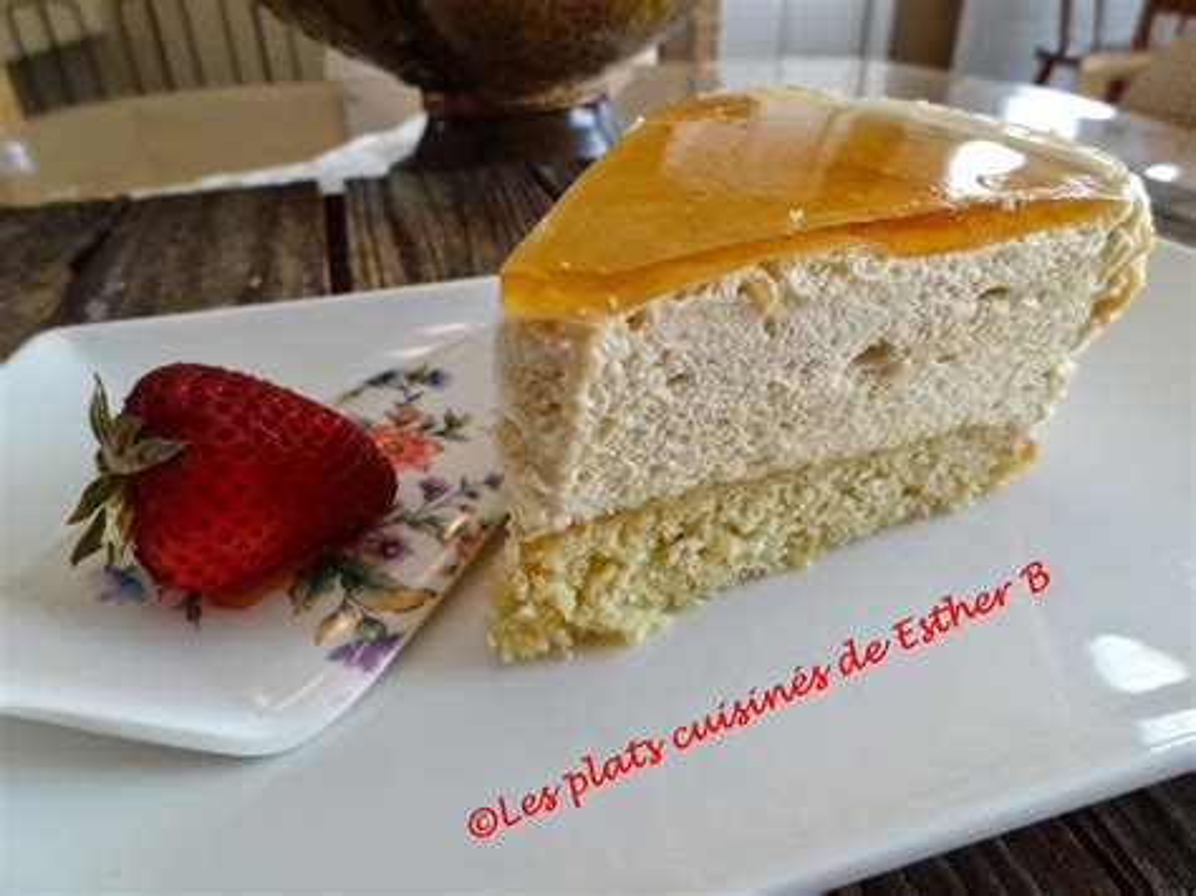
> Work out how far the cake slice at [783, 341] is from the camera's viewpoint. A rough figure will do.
17cm
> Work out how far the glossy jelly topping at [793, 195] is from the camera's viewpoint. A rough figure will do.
17cm
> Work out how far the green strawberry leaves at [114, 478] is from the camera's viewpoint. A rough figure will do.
16cm
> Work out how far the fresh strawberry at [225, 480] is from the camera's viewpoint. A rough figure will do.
16cm
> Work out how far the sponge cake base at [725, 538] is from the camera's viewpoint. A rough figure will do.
18cm
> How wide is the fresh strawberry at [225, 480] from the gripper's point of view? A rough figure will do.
3cm
